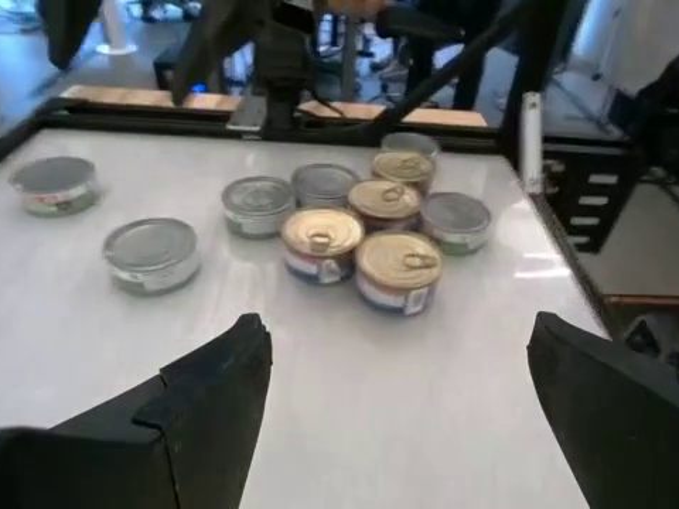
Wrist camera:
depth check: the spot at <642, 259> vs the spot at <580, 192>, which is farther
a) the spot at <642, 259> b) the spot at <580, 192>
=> a
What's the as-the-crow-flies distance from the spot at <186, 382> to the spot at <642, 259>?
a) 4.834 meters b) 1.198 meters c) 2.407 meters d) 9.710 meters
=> c
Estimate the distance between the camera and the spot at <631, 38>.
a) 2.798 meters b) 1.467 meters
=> a
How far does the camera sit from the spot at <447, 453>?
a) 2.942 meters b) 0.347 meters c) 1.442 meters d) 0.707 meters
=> b
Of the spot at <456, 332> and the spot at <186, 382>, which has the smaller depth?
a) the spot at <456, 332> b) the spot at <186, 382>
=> b
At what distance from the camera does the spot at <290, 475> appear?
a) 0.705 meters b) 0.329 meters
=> b
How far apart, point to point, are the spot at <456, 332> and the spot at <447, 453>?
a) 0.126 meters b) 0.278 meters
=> a
